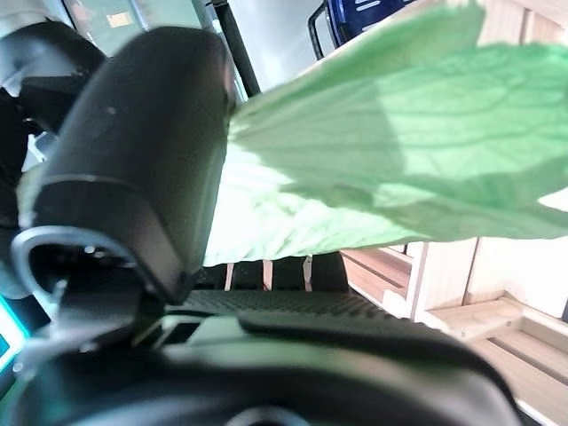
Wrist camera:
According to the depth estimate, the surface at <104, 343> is 47 mm from the camera.
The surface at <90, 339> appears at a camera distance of 47 mm.
